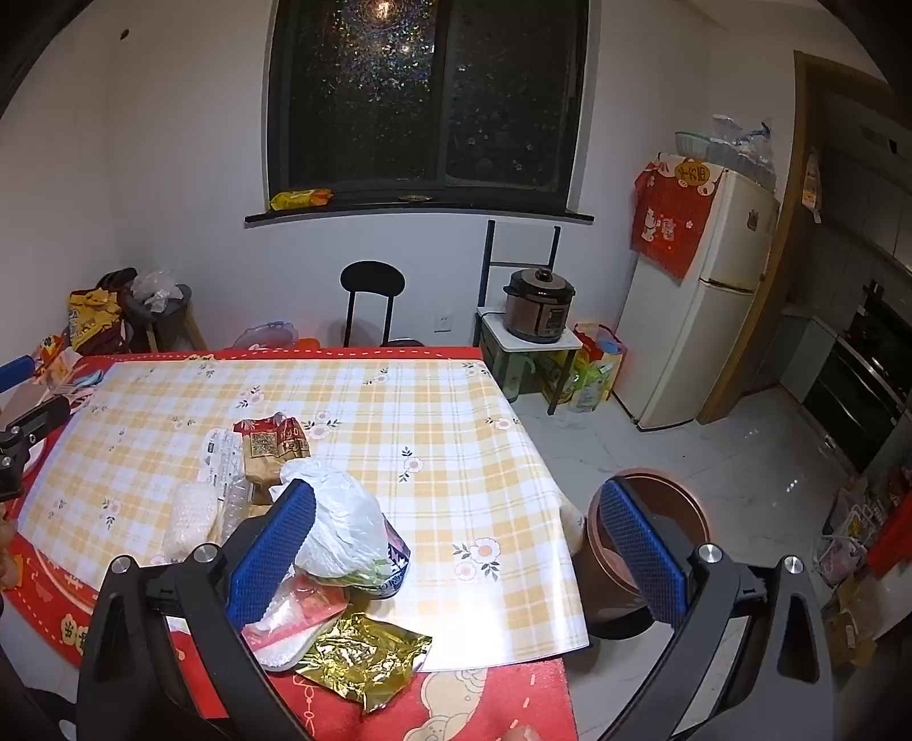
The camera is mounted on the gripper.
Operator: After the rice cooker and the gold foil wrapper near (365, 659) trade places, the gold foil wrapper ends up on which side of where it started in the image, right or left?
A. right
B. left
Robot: A
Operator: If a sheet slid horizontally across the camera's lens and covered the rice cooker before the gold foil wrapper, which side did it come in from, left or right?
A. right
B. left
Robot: A
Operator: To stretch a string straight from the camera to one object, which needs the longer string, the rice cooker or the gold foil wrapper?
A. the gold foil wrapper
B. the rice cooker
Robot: B
